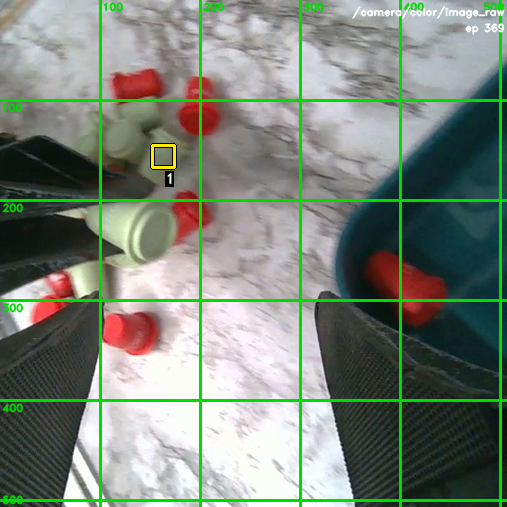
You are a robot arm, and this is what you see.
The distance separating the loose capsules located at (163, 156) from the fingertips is 23.1 cm.
